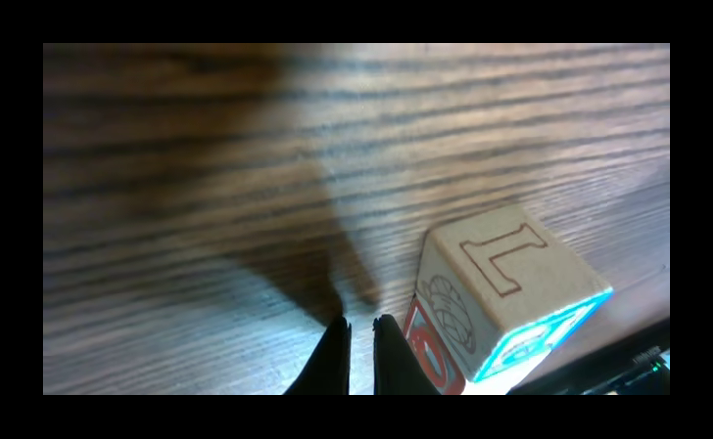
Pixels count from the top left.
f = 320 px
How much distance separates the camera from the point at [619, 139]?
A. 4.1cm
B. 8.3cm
B.

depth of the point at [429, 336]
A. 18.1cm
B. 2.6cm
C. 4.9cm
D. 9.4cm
D.

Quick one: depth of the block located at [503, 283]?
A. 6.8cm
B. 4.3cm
A.

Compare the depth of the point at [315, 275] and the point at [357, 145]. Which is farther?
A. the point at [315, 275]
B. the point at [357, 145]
A.

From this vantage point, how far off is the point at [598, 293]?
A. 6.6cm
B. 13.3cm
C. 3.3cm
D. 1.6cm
A.

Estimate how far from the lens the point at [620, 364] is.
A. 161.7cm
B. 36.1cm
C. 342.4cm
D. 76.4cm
B.

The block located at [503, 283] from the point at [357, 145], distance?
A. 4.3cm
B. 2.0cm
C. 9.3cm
A.

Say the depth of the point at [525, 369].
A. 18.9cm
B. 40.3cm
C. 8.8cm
C.

